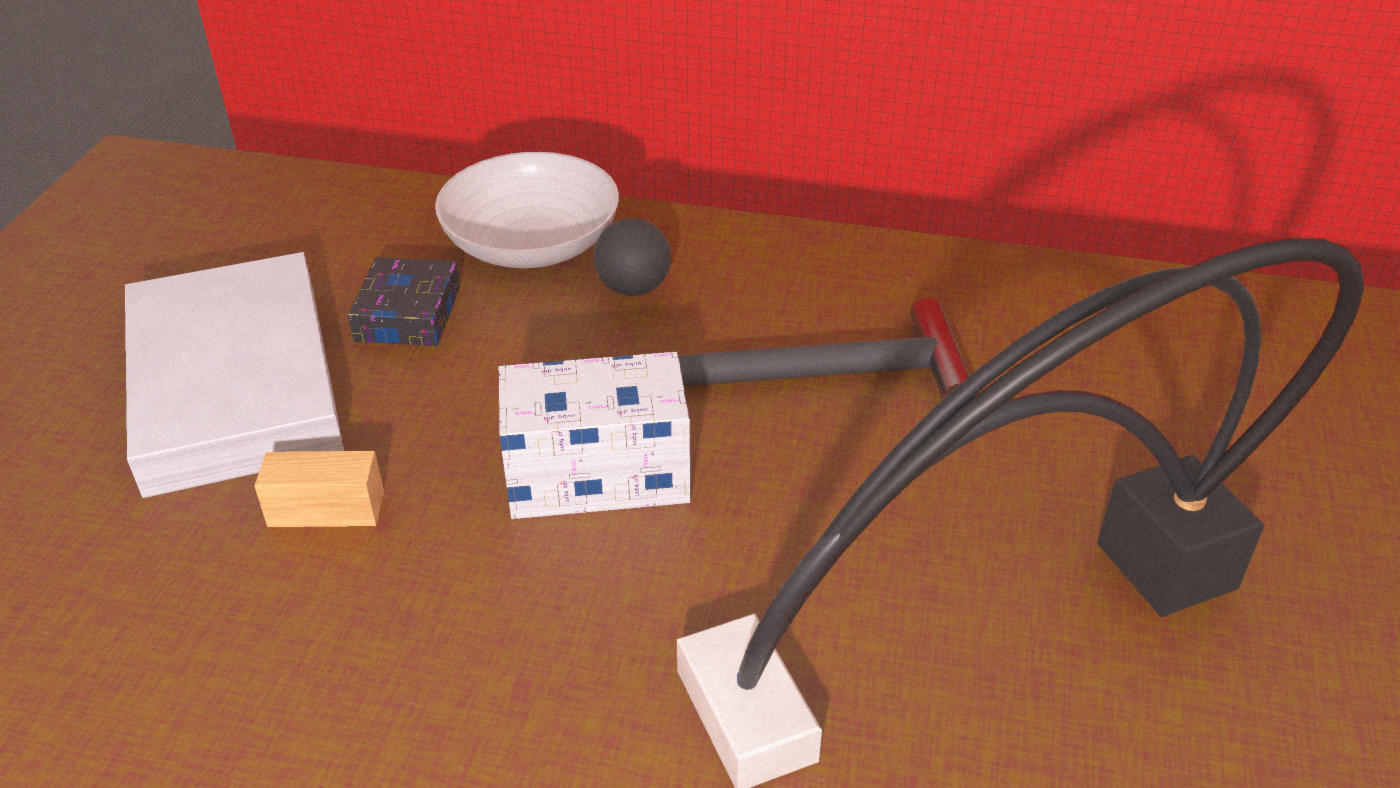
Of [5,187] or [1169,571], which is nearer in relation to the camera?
[1169,571]

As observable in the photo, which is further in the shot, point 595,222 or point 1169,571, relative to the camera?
point 595,222

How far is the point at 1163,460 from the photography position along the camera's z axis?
825mm

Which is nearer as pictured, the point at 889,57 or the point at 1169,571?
the point at 1169,571

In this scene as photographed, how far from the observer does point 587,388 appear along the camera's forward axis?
0.93 meters

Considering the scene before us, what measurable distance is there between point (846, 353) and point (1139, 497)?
0.886 feet

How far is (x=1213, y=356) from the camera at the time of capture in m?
1.08

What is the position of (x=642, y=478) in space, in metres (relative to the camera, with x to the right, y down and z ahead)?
(-0.041, 0.060, 0.937)

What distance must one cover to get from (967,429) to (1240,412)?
253 mm

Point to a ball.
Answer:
(632, 257)

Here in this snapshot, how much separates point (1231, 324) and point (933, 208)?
424mm

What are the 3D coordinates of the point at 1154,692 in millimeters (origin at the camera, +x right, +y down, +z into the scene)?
(287, 189, 834)

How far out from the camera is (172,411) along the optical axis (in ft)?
3.20

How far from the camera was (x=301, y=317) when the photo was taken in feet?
3.48

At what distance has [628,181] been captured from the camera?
1.53m

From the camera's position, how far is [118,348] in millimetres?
1096

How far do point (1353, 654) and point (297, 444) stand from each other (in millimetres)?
745

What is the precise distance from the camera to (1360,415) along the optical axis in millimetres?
1030
